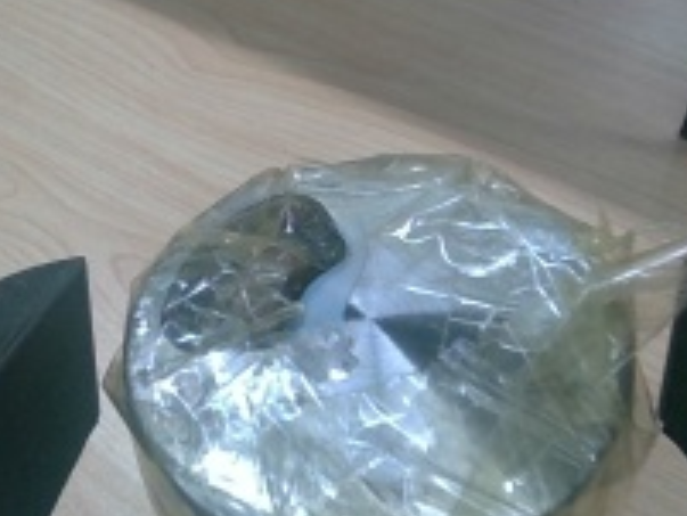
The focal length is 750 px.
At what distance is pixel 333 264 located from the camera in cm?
9.5

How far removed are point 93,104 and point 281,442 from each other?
1.060 feet

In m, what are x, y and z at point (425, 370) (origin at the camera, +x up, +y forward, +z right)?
(-0.013, 0.085, 0.009)

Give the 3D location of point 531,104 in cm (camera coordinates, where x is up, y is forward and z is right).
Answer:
(7.2, 35.0, 8.7)

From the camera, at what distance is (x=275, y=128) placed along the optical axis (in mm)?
346

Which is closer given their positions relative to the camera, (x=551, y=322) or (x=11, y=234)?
(x=551, y=322)

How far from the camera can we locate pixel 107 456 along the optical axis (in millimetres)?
228

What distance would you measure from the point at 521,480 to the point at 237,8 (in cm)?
39.9

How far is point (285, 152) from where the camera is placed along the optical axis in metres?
0.331

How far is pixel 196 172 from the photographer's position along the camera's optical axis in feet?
1.064

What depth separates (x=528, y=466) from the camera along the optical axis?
79 mm

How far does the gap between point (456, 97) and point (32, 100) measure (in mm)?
211

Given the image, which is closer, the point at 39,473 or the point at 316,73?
the point at 39,473

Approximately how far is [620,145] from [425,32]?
0.421 feet

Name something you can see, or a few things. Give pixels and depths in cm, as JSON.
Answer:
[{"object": "jar", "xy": [377, 387], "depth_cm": 8.3}]

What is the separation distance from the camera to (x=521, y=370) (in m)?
0.085

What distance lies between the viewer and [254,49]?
1.300ft

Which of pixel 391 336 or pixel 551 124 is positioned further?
pixel 551 124
